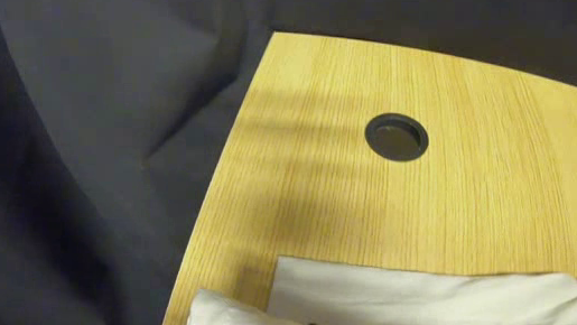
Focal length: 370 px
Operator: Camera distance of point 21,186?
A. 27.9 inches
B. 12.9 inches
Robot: B
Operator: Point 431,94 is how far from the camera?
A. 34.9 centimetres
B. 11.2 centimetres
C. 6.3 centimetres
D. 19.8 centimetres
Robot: A
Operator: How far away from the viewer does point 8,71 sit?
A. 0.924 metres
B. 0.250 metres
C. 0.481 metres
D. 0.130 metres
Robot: B
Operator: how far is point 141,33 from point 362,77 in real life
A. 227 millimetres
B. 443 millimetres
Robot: A
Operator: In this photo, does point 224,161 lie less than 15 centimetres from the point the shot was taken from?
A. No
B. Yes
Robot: A
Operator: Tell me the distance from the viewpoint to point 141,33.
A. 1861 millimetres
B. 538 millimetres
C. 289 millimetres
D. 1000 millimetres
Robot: C
